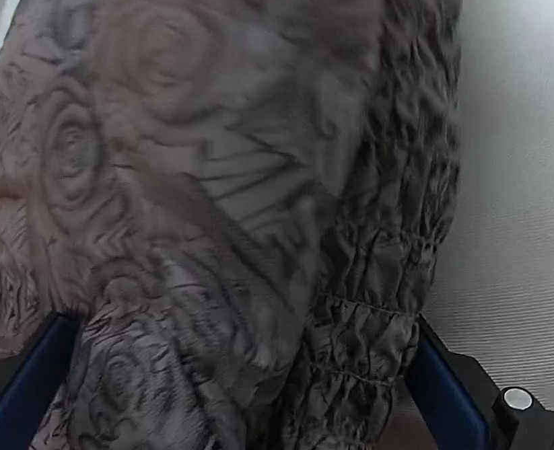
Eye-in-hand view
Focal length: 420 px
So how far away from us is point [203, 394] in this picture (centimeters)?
7.9cm
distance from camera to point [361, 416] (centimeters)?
9.1cm
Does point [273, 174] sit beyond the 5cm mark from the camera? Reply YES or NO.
YES
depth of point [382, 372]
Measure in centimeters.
9.1cm
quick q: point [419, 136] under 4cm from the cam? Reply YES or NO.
NO
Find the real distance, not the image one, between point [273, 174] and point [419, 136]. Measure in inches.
1.4in
